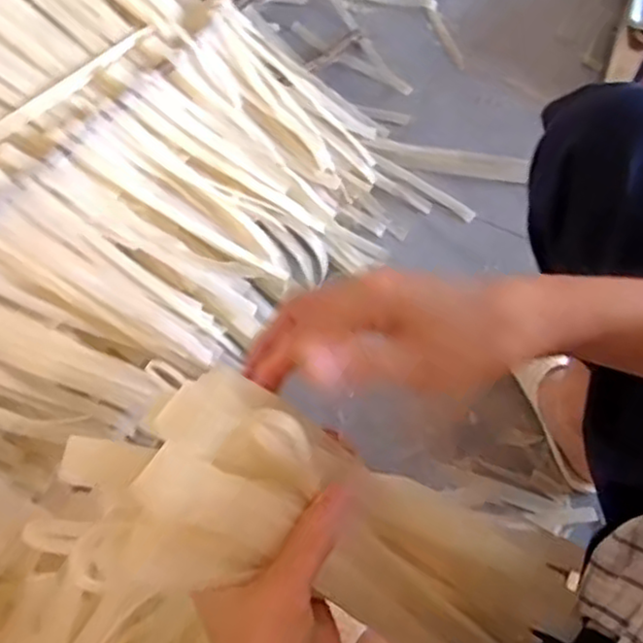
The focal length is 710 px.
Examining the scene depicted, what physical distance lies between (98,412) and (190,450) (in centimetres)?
51.2

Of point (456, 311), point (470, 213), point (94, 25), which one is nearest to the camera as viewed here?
point (456, 311)

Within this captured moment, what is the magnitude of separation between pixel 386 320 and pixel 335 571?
12.4 cm

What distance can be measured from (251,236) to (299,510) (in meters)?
0.532

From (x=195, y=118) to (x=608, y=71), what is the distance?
585mm

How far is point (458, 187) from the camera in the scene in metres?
0.914

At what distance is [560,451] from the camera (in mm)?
766

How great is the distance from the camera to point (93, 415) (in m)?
0.753

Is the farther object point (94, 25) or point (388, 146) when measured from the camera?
point (388, 146)

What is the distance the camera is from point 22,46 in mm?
765

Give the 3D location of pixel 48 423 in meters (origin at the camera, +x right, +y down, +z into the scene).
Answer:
(-0.257, 0.090, 0.726)

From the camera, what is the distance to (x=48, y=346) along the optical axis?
0.724 meters

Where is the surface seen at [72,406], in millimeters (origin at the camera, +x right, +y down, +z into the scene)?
(-240, 76, 738)

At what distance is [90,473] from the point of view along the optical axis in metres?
0.313

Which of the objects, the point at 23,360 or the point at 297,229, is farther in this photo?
the point at 297,229

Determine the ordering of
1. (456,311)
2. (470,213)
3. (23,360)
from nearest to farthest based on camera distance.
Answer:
(456,311) < (23,360) < (470,213)

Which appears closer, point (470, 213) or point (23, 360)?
point (23, 360)

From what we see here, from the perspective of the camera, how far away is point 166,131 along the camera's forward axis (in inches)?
31.72

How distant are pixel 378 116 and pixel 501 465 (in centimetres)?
49.1

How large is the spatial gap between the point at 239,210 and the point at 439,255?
0.848ft

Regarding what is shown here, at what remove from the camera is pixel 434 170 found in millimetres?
927

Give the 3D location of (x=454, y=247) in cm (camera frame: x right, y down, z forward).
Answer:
(17.1, -9.8, 89.9)

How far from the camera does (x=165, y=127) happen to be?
0.805 meters
